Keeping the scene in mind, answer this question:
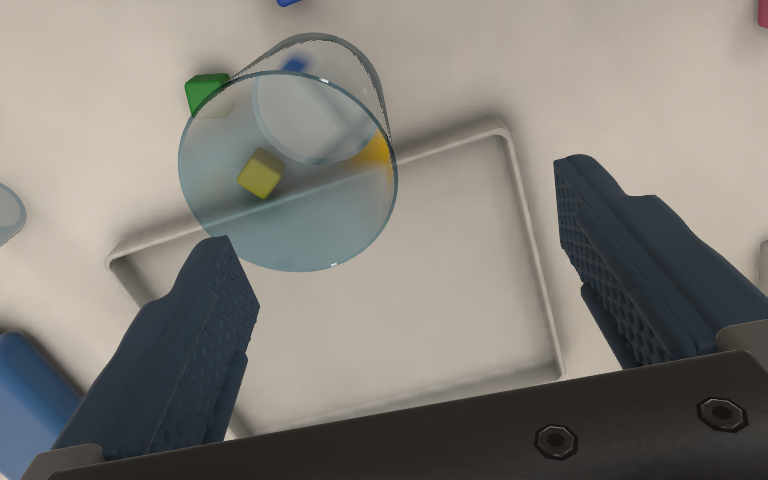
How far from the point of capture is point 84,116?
1.046 feet

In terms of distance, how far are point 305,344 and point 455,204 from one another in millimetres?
167

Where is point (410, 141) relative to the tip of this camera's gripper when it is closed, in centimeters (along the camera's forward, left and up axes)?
(17.6, -1.4, 6.3)

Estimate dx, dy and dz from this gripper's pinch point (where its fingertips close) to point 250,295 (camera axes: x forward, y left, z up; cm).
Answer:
(0.4, 4.4, -1.7)

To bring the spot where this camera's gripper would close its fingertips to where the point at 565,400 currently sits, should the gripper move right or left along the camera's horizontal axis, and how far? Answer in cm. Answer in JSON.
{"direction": "right", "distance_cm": 1.9}

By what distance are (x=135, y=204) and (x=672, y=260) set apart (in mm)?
341

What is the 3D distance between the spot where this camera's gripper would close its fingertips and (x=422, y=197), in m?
0.195

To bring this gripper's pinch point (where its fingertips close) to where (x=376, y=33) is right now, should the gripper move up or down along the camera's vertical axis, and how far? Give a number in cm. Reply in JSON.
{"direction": "up", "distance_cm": 11.8}

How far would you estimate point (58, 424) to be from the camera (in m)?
0.409

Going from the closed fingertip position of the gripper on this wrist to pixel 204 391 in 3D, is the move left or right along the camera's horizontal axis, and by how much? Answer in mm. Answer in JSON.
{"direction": "left", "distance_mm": 45}

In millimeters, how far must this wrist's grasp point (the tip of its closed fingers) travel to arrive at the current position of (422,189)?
193

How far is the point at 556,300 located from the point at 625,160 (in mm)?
117

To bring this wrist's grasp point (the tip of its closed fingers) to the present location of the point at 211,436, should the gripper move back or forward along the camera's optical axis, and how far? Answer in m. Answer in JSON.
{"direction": "back", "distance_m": 0.038}

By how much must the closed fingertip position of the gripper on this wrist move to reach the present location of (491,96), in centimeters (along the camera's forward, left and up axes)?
(16.1, -6.3, 8.8)

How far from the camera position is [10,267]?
37.5 centimetres

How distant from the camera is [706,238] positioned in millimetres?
368

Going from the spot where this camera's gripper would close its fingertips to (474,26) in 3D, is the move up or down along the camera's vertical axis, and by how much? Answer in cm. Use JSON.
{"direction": "up", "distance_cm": 12.2}

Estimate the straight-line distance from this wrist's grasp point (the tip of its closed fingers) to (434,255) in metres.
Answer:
0.218

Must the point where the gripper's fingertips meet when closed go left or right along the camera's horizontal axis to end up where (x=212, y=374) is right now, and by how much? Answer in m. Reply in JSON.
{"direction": "left", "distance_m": 0.045}

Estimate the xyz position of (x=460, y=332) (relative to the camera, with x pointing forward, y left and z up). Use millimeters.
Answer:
(406, -60, -73)
